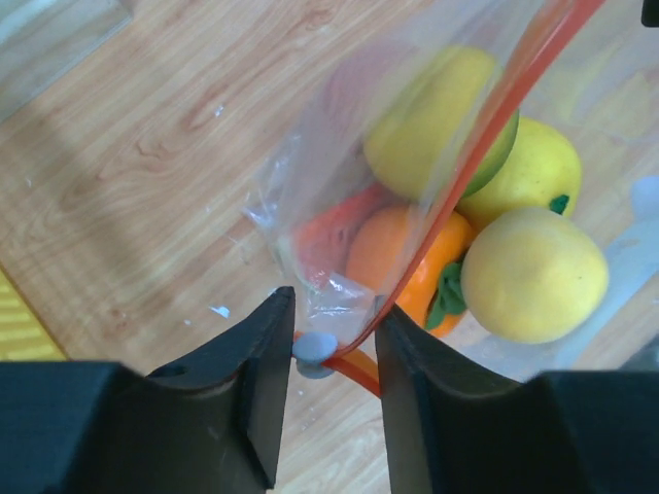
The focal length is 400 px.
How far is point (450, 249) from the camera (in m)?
0.20
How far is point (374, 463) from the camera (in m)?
0.30
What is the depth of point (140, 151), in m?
0.32
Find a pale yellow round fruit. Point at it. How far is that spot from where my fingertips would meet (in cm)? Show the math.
Where the fingertips would meet: pixel (333, 300), depth ≈ 14.9 cm
Pale yellow round fruit: pixel (533, 272), depth ≈ 17.0 cm
Forward = object depth − fingertip depth = 17.0 − 14.9 = 2.1 cm
Right of the fingertips ≈ 8.5 cm
Down from the fingertips ≈ -0.9 cm
Straight-line distance = √(forward² + right² + down²) = √(2.1² + 8.5² + (-0.9)²) = 8.8 cm
